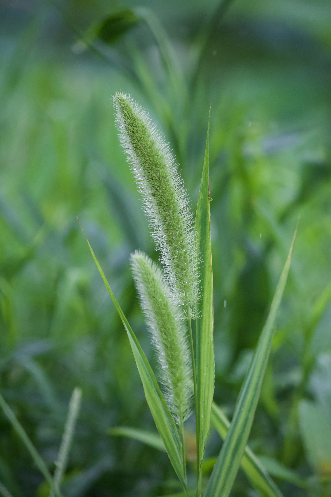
How broad is the green foxtail grass seen at x=165, y=334? (Unit: cm)

1.4

Let me know the length of the green grass blade seen at x=204, y=309. (Unit: cm)

13.6

How long would the curved leaf seen at x=151, y=391 be if I held it up to a ruler? (Unit: cm)

11.0

Distance of the green grass blade seen at x=204, y=309 from the lens? (Unit: cm)

18.6

What's the depth to the curved leaf seen at x=151, y=391? (Unit: cm)

18.7

